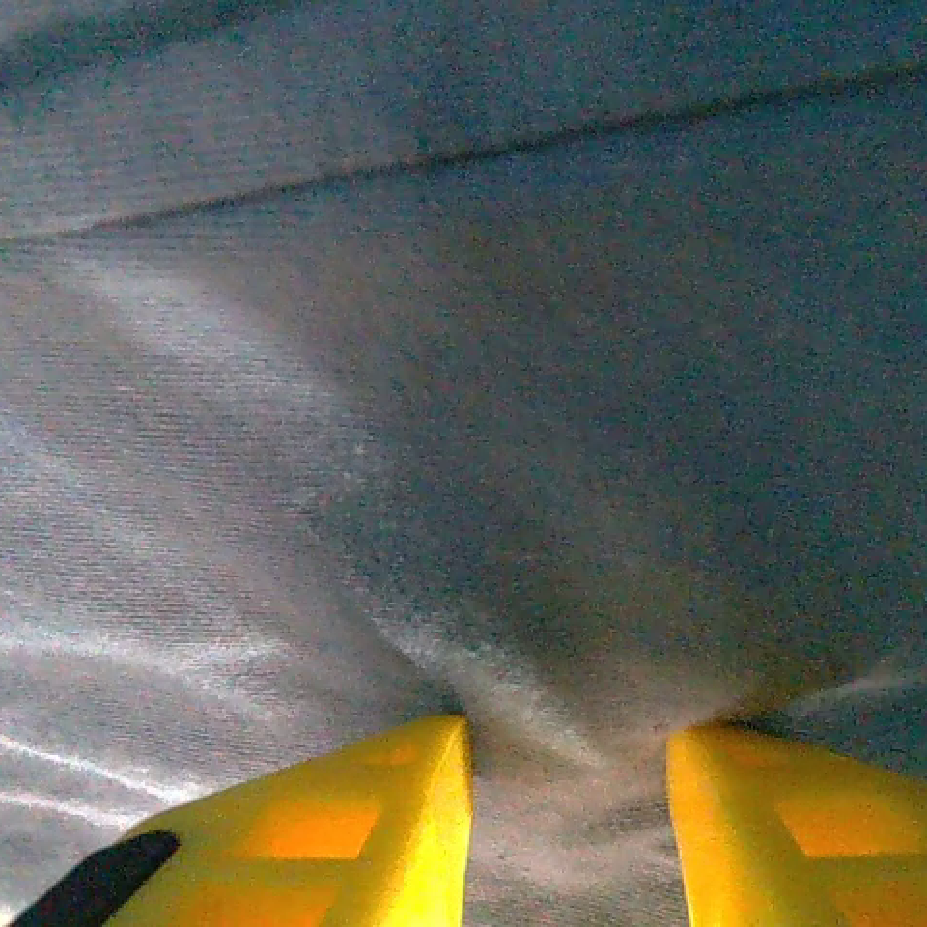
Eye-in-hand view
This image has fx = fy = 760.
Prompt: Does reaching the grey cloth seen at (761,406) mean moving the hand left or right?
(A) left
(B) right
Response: B

